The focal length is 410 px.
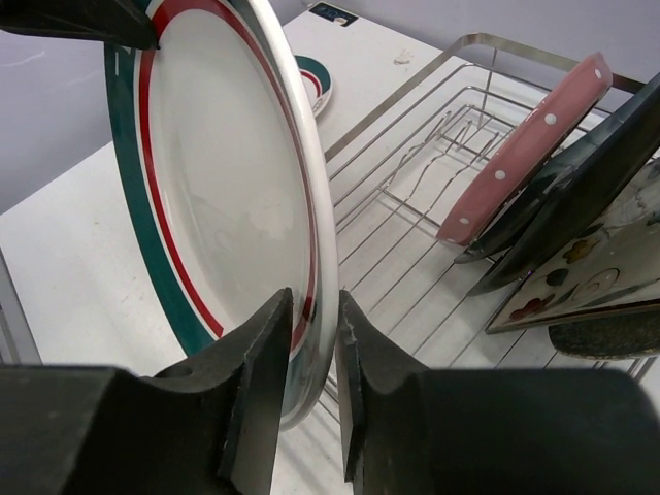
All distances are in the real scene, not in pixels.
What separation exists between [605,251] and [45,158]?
2.639 feet

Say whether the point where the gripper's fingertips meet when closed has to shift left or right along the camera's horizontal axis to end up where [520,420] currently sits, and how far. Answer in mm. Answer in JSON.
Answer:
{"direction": "right", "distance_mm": 21}

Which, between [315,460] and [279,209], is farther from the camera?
[315,460]

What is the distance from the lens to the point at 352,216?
494 mm

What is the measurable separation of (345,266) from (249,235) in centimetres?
28.5

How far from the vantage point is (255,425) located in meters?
0.093

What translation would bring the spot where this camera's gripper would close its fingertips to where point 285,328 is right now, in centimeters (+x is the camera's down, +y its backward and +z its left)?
(0.7, 2.3, 0.8)

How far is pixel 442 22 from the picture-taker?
0.602m

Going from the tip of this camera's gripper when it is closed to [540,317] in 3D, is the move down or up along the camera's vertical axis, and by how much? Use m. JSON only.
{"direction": "down", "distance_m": 0.027}

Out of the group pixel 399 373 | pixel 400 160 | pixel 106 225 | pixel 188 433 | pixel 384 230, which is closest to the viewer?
pixel 188 433

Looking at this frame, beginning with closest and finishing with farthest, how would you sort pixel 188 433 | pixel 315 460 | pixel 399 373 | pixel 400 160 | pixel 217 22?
pixel 188 433 < pixel 399 373 < pixel 217 22 < pixel 315 460 < pixel 400 160

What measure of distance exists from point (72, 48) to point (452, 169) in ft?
1.965

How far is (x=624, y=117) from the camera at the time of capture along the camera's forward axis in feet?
0.762

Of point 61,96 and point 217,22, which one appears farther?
point 61,96

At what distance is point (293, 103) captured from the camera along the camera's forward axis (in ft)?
0.312

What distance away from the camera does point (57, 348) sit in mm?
483

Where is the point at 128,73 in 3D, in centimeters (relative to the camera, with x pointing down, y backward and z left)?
(-9.2, -20.4, 10.3)

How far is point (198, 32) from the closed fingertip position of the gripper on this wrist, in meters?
0.113

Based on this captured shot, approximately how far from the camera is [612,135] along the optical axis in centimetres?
22.0

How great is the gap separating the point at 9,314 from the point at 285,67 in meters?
0.606

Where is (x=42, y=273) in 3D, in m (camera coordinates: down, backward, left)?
(0.028, -0.553, 0.398)

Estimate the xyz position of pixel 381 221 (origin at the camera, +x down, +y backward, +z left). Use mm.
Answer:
(-39, -482, -60)

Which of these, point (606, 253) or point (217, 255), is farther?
point (606, 253)

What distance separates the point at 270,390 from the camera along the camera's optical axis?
10.5 centimetres

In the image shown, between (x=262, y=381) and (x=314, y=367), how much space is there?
25mm

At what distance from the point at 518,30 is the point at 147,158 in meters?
0.508

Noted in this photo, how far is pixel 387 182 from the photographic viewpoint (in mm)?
511
